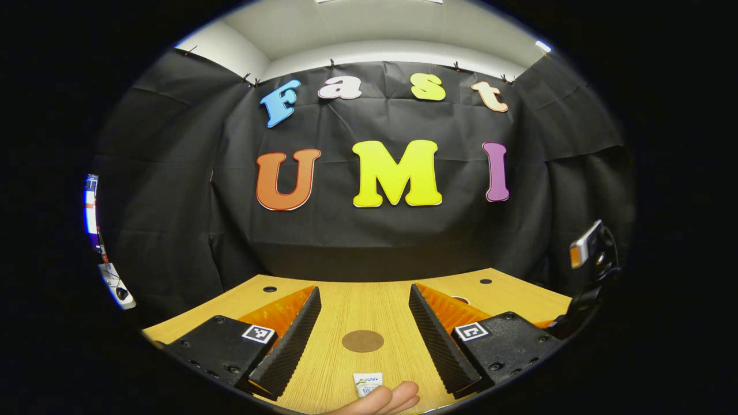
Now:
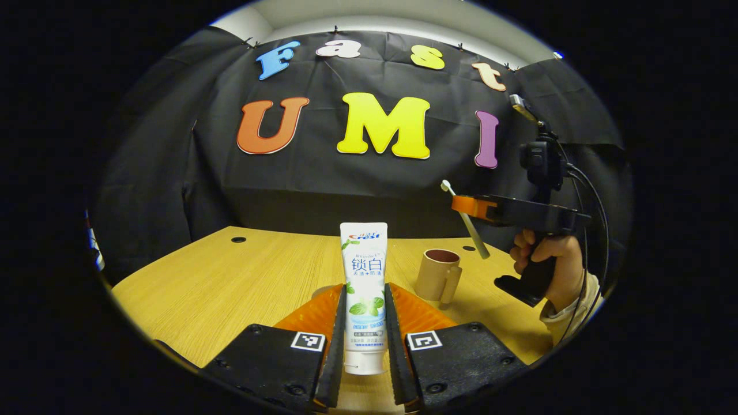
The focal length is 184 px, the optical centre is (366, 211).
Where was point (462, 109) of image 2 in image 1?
[468, 143]
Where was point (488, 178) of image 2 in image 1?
[501, 210]
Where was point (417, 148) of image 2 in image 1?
[429, 195]
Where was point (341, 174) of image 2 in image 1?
[360, 228]
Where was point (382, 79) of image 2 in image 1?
[387, 122]
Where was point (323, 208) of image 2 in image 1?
[346, 261]
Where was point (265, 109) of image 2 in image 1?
[279, 162]
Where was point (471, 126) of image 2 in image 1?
[479, 161]
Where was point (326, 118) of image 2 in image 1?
[339, 171]
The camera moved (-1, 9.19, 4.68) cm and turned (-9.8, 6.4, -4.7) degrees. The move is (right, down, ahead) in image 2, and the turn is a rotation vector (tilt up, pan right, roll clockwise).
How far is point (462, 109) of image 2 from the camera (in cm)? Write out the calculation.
Same point in image 1: (468, 143)
Lens distortion: too large to triangulate
Depth by eye ≈ 60.6 cm
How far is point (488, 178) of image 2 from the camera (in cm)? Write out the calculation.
Same point in image 1: (501, 210)
Lens distortion: too large to triangulate
Depth by eye ≈ 66.0 cm
